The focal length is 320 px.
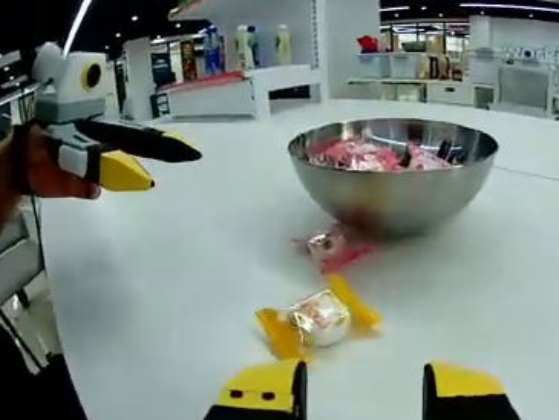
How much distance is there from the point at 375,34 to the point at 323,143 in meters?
3.509

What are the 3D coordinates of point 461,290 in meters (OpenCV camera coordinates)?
(0.135, 0.063, 0.211)

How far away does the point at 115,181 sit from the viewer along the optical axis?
0.755 feet

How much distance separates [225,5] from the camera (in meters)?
1.219

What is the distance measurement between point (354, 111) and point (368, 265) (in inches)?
32.65

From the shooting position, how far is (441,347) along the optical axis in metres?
0.171

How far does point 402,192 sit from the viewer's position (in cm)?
21.6

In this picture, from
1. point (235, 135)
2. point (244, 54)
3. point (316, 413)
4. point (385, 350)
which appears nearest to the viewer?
point (316, 413)

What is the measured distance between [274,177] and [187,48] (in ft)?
3.936

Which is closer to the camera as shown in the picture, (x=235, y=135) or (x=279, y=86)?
(x=235, y=135)

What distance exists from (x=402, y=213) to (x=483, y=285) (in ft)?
0.286

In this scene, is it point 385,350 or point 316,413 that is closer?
point 316,413

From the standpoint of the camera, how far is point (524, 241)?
0.795 feet

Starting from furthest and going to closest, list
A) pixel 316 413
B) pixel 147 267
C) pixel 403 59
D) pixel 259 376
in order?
pixel 403 59, pixel 147 267, pixel 316 413, pixel 259 376

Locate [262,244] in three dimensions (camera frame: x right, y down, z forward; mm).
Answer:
(-17, 34, 326)

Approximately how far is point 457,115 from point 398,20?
6068 mm

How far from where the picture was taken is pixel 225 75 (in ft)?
3.457

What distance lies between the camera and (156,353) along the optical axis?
0.692 feet

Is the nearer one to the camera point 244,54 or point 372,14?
point 244,54

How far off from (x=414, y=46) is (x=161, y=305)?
2949 millimetres

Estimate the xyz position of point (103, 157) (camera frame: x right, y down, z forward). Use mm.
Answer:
(-140, -39, 224)

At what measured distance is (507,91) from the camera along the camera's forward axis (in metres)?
1.722

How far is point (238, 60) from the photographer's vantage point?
43.73 inches
